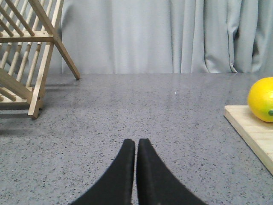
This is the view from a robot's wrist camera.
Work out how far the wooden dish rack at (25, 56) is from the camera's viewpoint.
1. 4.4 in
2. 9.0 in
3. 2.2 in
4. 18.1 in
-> 4
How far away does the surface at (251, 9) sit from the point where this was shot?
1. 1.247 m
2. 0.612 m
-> 2
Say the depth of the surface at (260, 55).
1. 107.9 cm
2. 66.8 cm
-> 2
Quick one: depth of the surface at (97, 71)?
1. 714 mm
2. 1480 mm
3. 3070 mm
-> 1
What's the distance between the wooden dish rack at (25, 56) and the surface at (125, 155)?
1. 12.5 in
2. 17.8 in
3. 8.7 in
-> 2
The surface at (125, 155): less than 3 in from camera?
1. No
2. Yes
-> 1
